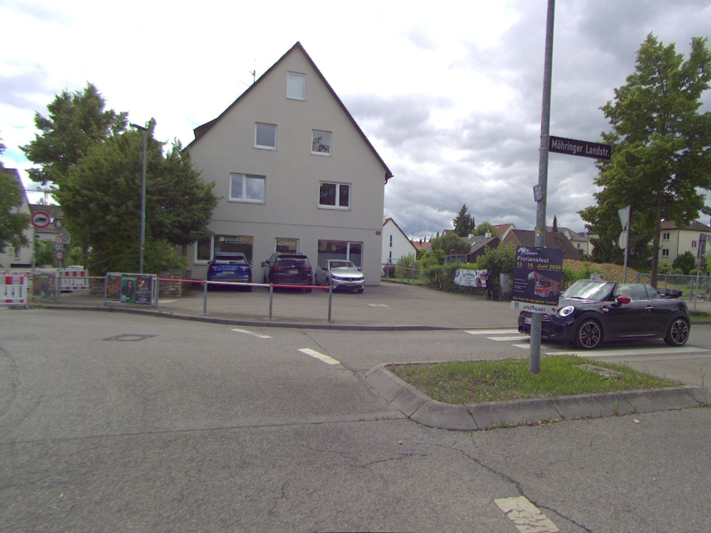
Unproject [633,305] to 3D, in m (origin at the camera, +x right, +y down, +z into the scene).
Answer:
(5.99, 0.81, 9.30)

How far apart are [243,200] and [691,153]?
19.0 meters

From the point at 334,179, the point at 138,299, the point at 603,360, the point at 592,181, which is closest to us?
the point at 603,360

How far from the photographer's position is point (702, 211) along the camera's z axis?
15769mm

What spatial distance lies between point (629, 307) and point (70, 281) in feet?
74.0

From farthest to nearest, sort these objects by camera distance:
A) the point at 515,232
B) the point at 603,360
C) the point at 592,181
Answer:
the point at 515,232 → the point at 592,181 → the point at 603,360

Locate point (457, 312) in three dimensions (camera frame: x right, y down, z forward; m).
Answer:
(3.19, 1.41, 13.65)

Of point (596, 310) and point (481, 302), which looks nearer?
point (596, 310)

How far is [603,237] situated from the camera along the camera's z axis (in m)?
78.1

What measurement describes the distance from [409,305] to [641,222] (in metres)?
10.6

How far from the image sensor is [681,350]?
8.35m

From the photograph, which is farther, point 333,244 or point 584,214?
point 333,244

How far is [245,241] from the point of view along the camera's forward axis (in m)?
27.9

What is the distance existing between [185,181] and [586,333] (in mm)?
16414

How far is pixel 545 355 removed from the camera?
6.62 meters

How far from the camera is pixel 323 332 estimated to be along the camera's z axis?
9.89m

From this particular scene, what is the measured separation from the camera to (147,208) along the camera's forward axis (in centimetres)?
1727

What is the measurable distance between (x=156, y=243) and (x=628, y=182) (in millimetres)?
17425

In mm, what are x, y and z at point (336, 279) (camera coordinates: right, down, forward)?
(-832, 561, 19428)

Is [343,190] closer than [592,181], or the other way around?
[592,181]

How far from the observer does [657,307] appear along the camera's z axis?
941 cm

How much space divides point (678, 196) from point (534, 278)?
1471cm

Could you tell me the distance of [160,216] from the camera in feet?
57.0
